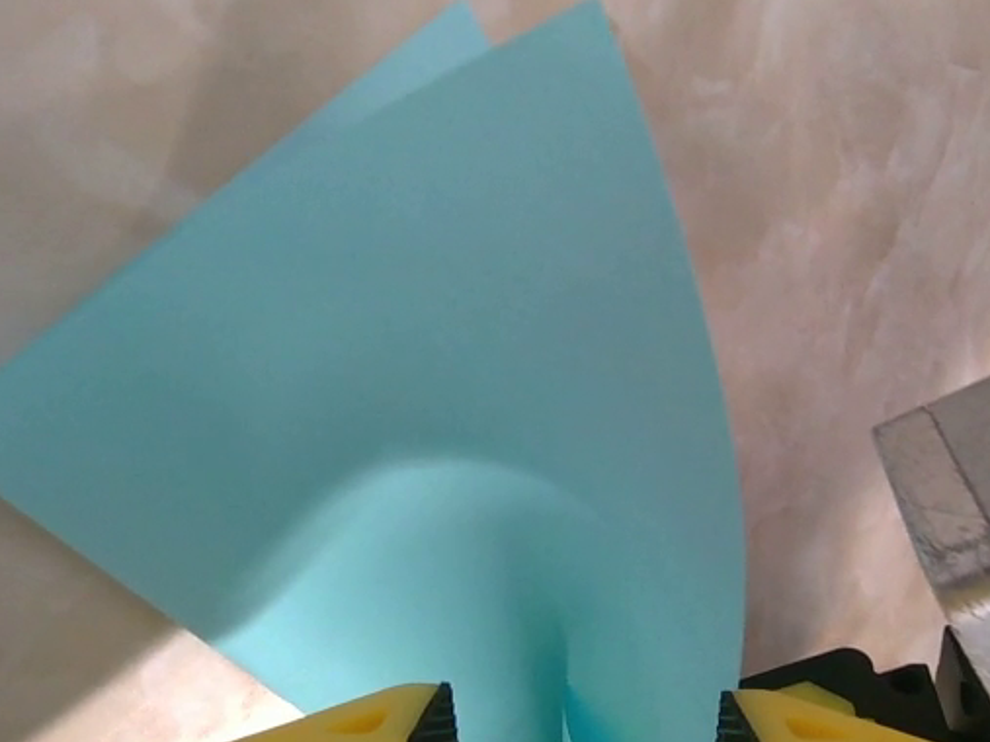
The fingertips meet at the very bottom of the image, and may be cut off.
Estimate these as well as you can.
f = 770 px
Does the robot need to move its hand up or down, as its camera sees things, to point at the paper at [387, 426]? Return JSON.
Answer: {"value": "up"}
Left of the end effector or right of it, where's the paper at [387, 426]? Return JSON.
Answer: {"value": "left"}
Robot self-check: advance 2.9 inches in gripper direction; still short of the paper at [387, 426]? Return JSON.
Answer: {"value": false}
